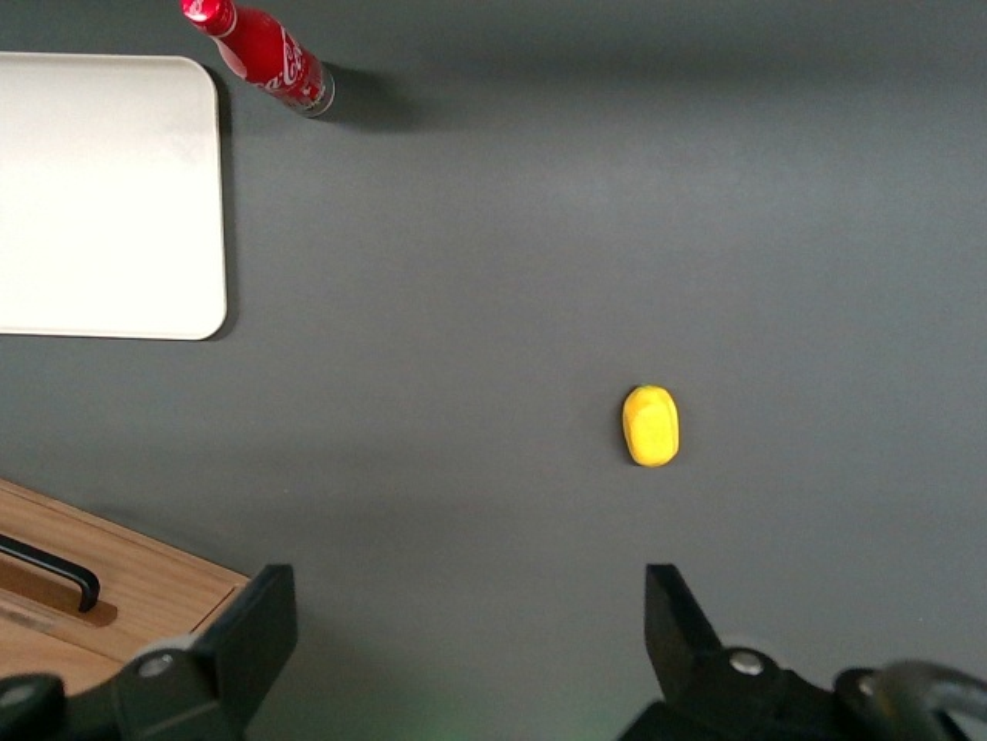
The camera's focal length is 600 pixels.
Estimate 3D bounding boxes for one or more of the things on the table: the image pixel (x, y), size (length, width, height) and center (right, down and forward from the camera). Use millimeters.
- yellow computer mouse: [650, 412], [74, 48, 41], [151, 52, 576] mm

